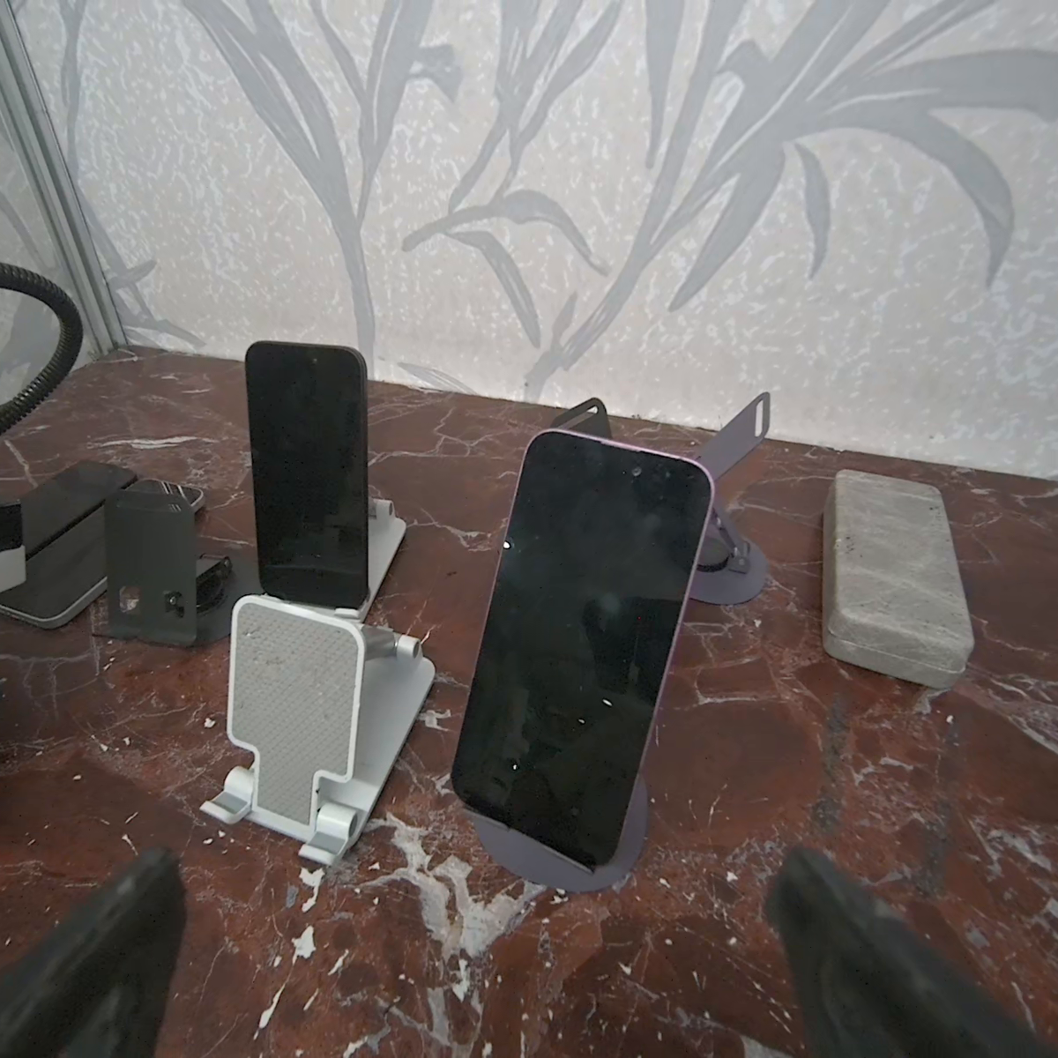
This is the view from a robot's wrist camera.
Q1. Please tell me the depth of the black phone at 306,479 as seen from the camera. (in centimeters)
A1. 34.9 cm

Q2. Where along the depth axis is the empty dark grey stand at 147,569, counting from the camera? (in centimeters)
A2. 34.7 cm

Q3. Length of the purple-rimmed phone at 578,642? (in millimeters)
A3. 181 mm

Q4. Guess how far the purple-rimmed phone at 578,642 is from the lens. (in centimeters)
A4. 22.2 cm

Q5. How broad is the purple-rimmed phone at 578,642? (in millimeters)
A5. 69 mm

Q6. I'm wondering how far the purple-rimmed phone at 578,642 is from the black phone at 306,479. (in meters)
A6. 0.199 m

